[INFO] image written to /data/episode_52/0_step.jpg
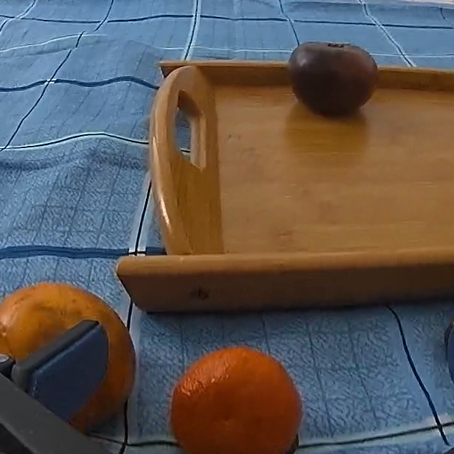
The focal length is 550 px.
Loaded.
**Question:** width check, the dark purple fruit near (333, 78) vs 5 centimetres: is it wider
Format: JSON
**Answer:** {"estimate": true}

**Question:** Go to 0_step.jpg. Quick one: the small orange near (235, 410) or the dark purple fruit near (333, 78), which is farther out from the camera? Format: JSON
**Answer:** {"estimate": "dark purple fruit"}

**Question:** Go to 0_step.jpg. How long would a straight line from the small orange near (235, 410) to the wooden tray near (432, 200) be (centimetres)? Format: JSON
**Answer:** {"estimate_cm": 18.9}

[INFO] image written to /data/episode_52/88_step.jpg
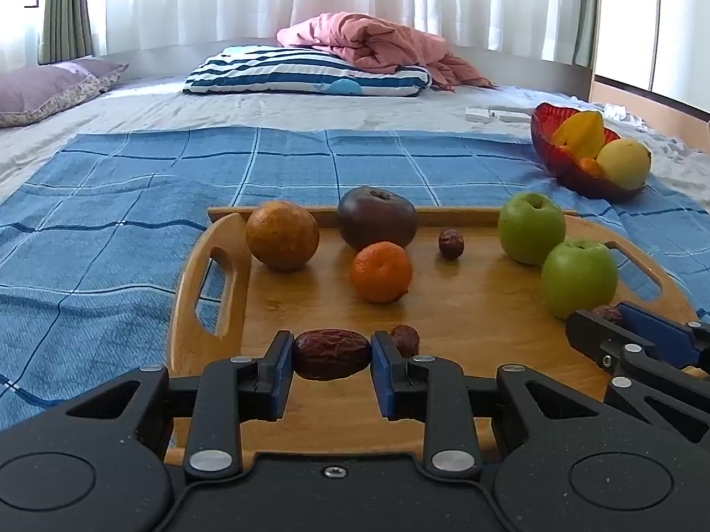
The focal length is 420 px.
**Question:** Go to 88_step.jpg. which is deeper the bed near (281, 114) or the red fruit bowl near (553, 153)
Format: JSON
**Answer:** {"estimate": "bed"}

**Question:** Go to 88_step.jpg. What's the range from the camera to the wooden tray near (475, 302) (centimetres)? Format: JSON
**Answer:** {"estimate_cm": 28.1}

